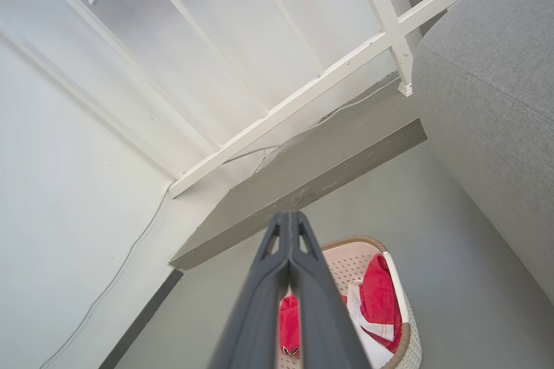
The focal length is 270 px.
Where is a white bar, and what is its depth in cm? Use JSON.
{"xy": [377, 44], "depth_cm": 68.8}
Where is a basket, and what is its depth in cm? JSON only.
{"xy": [350, 252], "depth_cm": 49.2}
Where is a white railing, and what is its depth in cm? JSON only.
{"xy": [399, 25], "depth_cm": 66.1}
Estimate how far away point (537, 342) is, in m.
0.34
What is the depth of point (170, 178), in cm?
97.6
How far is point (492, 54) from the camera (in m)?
0.27
